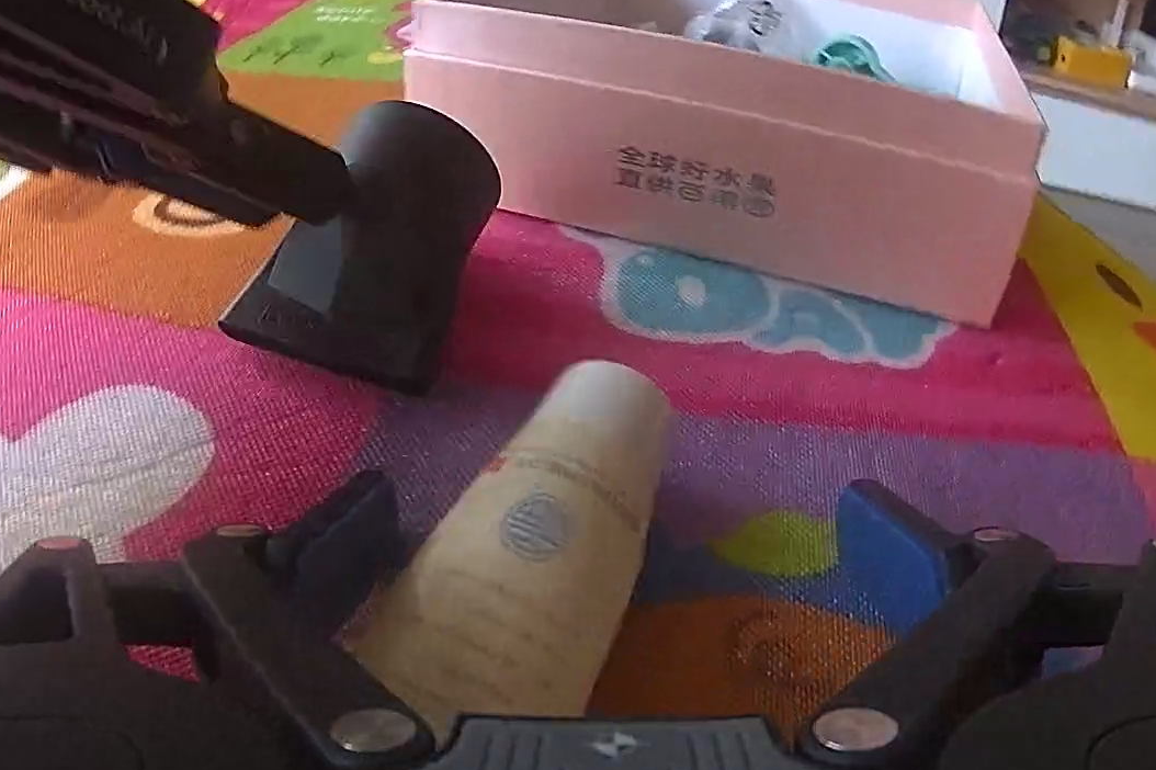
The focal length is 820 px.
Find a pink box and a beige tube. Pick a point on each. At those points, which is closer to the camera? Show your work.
Pink box: at (845, 182), depth: about 23.2 cm
Beige tube: at (503, 618), depth: about 10.5 cm
Comparison: 10.5 < 23.2
Answer: beige tube
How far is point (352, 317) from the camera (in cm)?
19.0
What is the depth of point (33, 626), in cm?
6.4
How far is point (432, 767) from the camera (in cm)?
5.1
